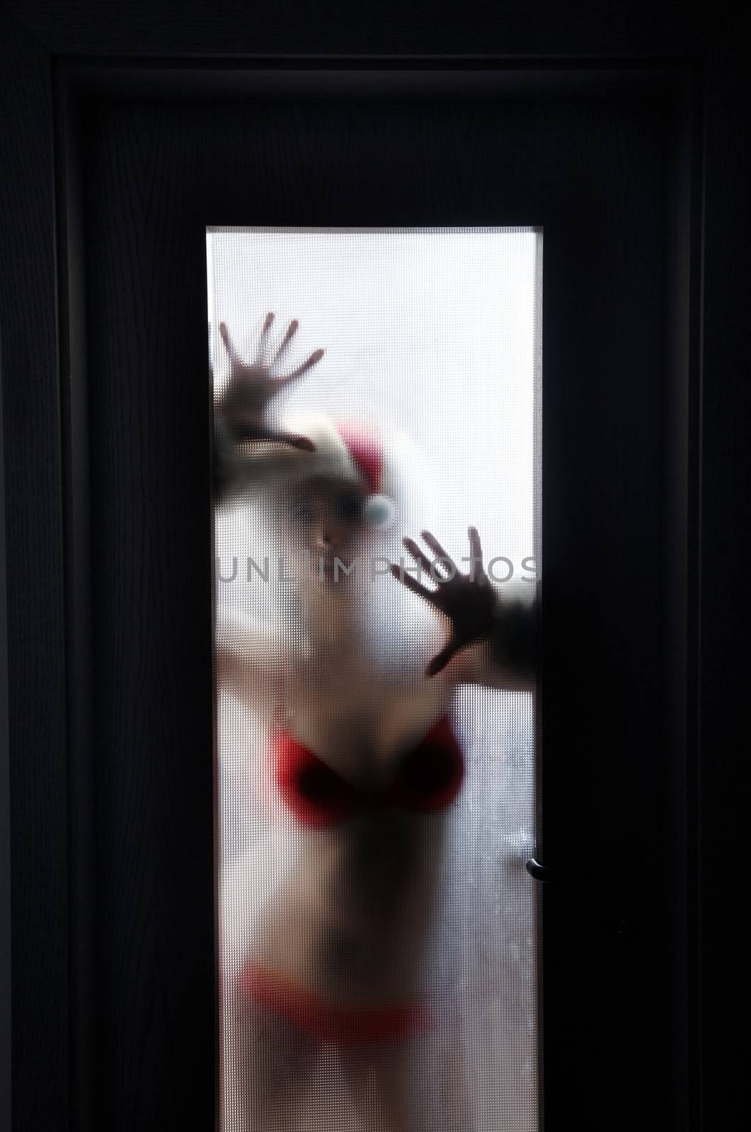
(1) What is the direct line distance between the santa claus hat @ (350,460) and the red bra @ (347,799)?
A. 35 centimeters
B. 57 centimeters
Solution: B
(2) I'd like the real length of the red bra, please.
A. 31 centimeters
B. 14 centimeters
Solution: A
(3) What depth does the camera see the red bra at?
A. 155 centimeters
B. 233 centimeters
Solution: A
